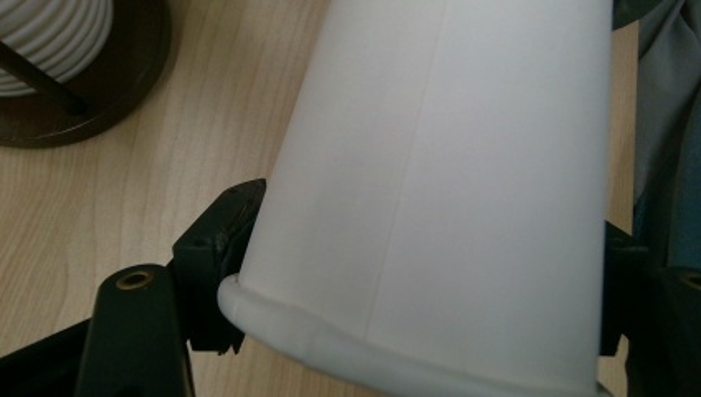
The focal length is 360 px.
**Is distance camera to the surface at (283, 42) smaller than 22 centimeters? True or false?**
True

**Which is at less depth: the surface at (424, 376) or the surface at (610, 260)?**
surface at (424, 376)

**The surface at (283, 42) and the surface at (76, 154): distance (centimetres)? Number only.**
10.2

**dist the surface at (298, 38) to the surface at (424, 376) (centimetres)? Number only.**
16.3

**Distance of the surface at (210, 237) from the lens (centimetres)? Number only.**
7.3

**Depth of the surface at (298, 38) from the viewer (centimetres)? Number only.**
17.2

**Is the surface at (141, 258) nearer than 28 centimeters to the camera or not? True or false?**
True

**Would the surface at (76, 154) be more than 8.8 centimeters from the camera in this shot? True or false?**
True

